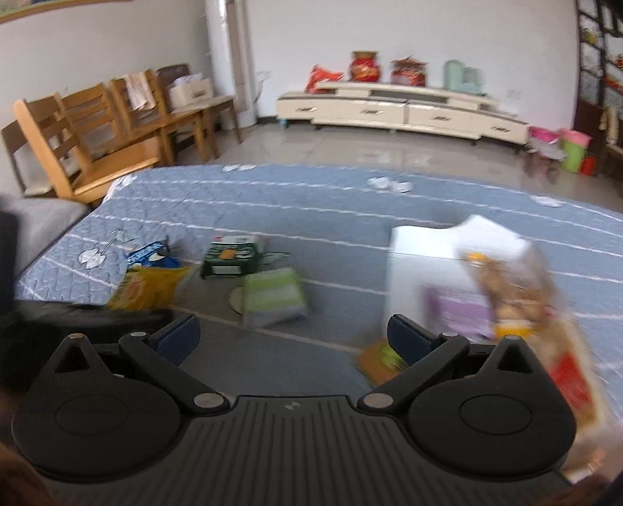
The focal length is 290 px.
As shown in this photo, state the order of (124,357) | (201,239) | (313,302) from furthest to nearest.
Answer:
(201,239), (313,302), (124,357)

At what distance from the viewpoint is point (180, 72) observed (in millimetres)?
1717

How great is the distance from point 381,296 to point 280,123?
2587 mm

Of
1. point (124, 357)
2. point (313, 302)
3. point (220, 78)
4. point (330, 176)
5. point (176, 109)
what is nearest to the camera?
point (124, 357)

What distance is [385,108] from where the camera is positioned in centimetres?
201.6

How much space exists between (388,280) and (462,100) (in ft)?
7.688

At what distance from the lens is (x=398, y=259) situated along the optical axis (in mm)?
265

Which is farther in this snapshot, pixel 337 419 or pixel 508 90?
pixel 508 90

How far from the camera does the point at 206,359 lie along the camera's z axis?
0.193m

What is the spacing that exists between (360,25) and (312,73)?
1.999 ft

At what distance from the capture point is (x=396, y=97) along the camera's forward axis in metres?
2.009

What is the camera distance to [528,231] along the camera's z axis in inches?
11.18

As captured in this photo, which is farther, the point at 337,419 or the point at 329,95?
the point at 329,95

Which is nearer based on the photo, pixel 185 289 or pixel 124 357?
pixel 124 357

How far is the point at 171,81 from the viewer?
166.0 cm

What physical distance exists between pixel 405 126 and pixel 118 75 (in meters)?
2.143

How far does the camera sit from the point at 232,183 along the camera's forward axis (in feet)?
1.396

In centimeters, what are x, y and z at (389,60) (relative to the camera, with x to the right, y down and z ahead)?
(72.4, -158.1, 193.6)

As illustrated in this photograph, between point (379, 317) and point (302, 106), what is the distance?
2.366m

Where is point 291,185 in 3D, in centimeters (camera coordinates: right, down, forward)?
(-1.4, -9.5, 40.1)

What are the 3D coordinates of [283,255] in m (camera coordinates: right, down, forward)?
(-0.018, 0.003, 0.281)

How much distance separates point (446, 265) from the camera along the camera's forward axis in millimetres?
252

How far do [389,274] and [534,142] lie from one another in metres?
2.263
